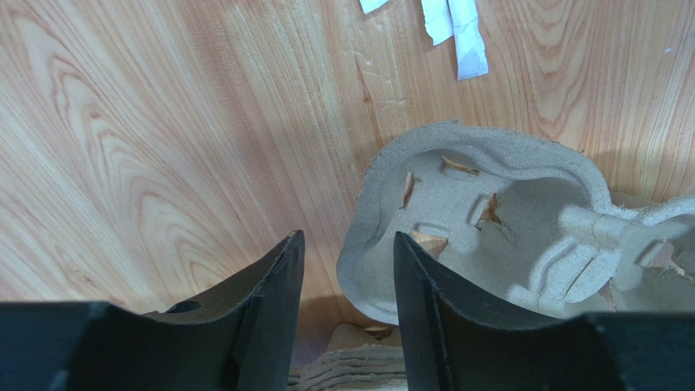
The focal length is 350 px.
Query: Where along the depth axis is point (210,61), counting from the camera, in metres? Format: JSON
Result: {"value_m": 0.154}
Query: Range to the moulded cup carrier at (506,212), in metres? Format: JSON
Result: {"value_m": 0.180}
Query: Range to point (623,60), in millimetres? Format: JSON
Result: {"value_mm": 153}
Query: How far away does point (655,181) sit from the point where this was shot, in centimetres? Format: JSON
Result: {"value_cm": 18.3}
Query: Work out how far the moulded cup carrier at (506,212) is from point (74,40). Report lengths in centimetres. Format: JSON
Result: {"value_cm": 21.3}
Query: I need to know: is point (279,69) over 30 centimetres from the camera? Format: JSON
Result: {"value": false}
